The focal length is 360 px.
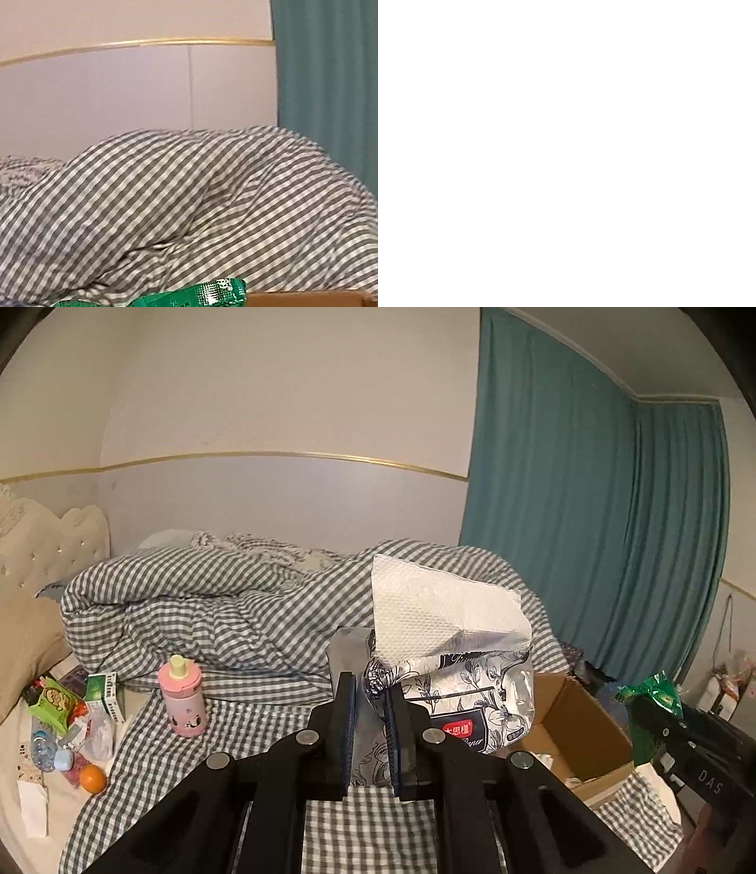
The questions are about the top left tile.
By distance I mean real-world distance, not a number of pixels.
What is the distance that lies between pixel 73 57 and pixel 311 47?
3.087ft

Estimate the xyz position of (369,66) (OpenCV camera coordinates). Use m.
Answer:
(0.791, -0.421, 1.447)

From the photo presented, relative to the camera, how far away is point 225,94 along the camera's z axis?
139.5cm

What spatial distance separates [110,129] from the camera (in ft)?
4.55

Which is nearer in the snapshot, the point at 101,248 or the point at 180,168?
the point at 101,248

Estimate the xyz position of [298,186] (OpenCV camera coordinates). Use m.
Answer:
(0.193, 0.051, 0.626)

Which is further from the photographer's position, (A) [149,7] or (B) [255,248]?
(A) [149,7]

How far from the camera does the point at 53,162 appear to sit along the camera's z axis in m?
1.02

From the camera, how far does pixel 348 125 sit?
58.61 inches

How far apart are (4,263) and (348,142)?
1424 mm

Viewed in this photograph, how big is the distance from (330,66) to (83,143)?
1061 millimetres

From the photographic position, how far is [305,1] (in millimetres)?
1378

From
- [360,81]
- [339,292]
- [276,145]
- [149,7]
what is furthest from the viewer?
[360,81]

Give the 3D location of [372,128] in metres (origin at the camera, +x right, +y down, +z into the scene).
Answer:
(0.825, -0.153, 1.507)

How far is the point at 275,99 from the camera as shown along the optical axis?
140.9cm

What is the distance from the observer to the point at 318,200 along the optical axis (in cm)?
61.3

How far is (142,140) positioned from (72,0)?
0.96 meters

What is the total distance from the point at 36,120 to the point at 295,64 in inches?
41.51

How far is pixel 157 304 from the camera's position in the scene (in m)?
0.10

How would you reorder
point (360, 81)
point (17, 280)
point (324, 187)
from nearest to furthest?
point (17, 280), point (324, 187), point (360, 81)

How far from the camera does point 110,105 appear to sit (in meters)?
1.37

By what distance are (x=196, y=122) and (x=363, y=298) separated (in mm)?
1053

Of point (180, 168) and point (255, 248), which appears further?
point (180, 168)
